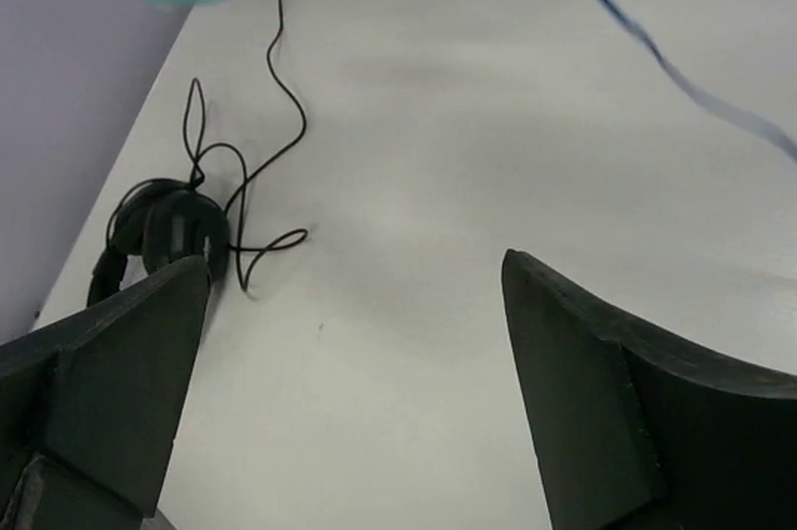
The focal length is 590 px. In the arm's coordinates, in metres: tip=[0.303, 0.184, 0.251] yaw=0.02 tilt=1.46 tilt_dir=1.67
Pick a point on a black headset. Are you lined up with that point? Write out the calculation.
Black headset: at (166, 222)
Going straight down, the gripper lands at: (611, 411)
Gap right in the image ≈ -0.309 m
Gap up in the image ≈ 0.175 m
Image right, in the arm's axes = (cos(yaw), sin(yaw)) = (cos(0.02), sin(0.02)) = (1.000, 0.020)
Image up, in the arm's axes = (-sin(yaw), cos(yaw)) = (-0.020, 1.000)
Move = gap right · image right + gap up · image up = -0.309 · (1.000, 0.020) + 0.175 · (-0.020, 1.000) = (-0.312, 0.169) m
New position = tip + move = (0.303, 0.184) + (-0.312, 0.169) = (-0.009, 0.353) m
Distance to move = √((-0.312)² + 0.169²) = 0.355 m
Lined up (within 0.02 m)? 0.355 ≥ 0.02, so no
